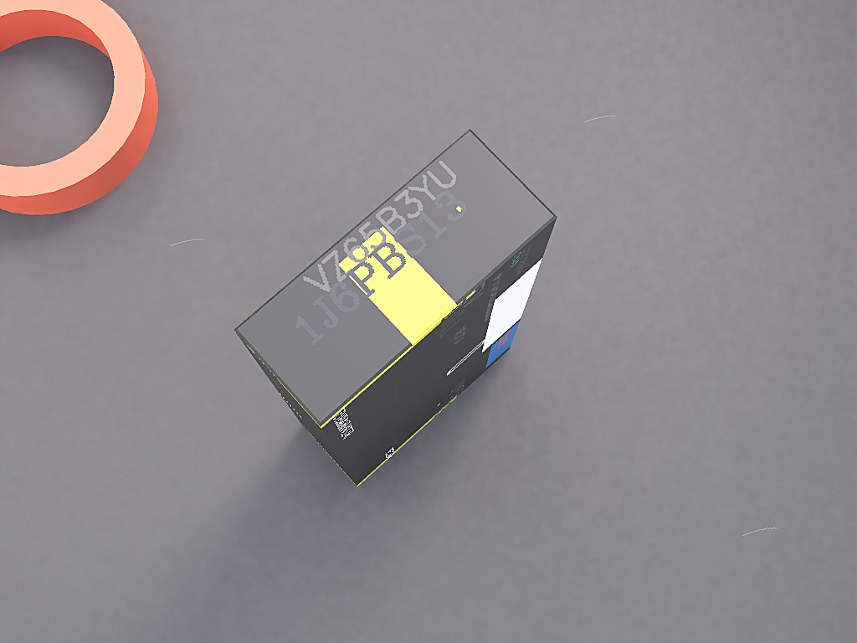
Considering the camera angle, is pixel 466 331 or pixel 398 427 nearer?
pixel 466 331

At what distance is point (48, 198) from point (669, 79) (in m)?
0.288

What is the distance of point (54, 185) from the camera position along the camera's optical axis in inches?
18.57

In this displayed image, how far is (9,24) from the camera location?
1.637ft

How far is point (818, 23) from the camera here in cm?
51.9

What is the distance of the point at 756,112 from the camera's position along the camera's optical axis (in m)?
0.508

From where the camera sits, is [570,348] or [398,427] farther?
[570,348]

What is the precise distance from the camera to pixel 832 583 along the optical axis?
17.97 inches

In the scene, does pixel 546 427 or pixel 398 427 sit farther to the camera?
pixel 546 427

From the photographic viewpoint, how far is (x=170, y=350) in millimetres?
479

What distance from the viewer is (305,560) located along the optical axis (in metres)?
0.457

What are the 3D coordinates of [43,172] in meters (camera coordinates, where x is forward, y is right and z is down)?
(0.473, -0.167, -0.065)

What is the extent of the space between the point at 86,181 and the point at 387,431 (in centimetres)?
18.5

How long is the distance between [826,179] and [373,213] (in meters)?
0.277

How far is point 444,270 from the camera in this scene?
305 mm

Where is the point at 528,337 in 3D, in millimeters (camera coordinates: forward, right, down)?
(481, 44, 7)

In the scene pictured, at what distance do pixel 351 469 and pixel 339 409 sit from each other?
114 mm

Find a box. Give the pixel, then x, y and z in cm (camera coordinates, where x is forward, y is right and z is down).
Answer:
(404,306), at (30.2, -0.7, -0.4)
